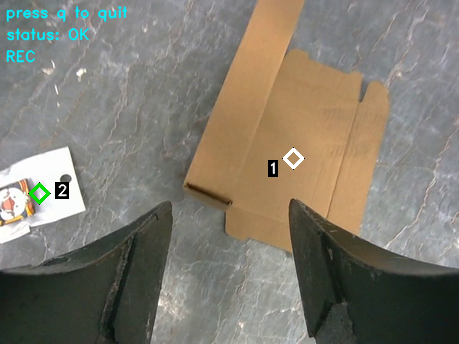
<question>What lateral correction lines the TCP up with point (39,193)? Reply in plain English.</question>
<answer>Taken left-right from the claw, point (39,193) is located 137 mm left.</answer>
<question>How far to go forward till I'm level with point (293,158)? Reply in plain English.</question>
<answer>The forward offset of point (293,158) from the gripper's fingertips along the gripper's axis is 76 mm.</answer>
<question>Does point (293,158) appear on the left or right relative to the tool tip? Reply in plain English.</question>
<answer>Horizontally, point (293,158) is offset from the gripper to the right.</answer>
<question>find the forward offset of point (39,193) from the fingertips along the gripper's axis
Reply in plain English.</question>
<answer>The axial distance from the jaws to point (39,193) is 37 mm.</answer>
